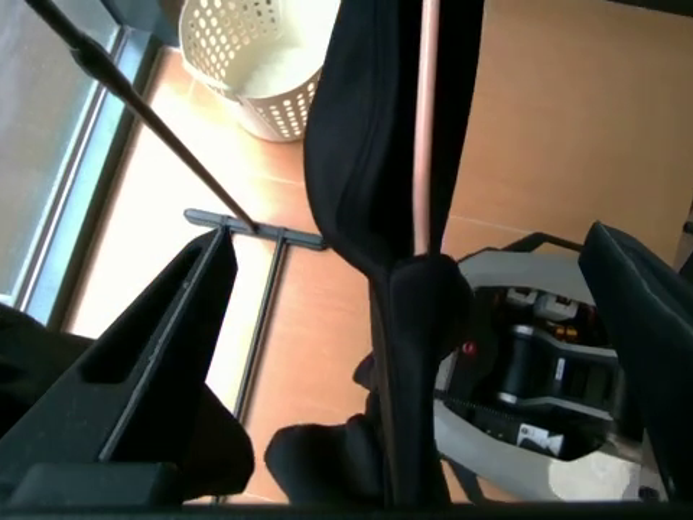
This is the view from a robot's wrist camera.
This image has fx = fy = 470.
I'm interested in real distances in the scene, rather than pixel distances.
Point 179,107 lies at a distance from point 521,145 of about 101 centimetres.
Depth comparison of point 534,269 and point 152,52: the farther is point 152,52.
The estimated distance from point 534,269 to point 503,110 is 55 centimetres.
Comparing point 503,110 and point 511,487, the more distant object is point 503,110.
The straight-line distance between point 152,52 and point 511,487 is 150 centimetres.
